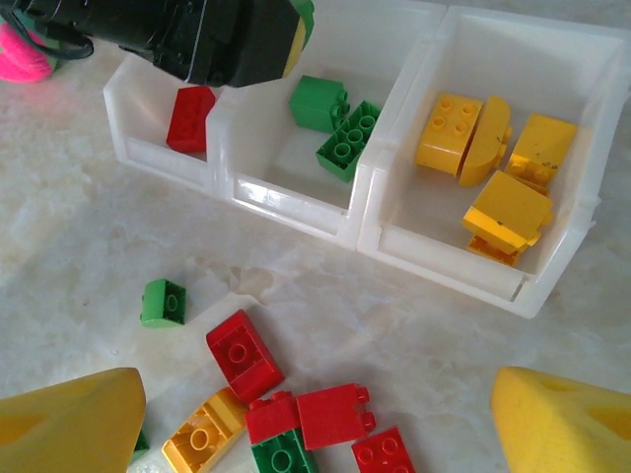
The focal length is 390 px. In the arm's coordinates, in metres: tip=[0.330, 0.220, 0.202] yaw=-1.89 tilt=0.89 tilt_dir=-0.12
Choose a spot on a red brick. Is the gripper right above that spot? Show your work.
Red brick: at (189, 116)
Spot straight below the gripper: (380, 401)
Offset right in the picture ≈ -0.159 m
Offset up in the picture ≈ 0.248 m
Picture right, in the arm's axes = (cos(yaw), sin(yaw)) = (cos(-1.89), sin(-1.89)) = (-0.314, -0.949)
Picture up, in the arm's axes = (-sin(yaw), cos(yaw)) = (0.949, -0.314)
Move = offset right × picture right + offset up × picture up = -0.159 × (-0.314, -0.949) + 0.248 × (0.949, -0.314) = (0.285, 0.073) m
New position = tip + move = (0.330, 0.220) + (0.285, 0.073) = (0.615, 0.293) m
Distance to move = √(0.285² + 0.073²) = 0.294 m
Lined up (within 0.02 m)? 0.294 ≥ 0.02, so no
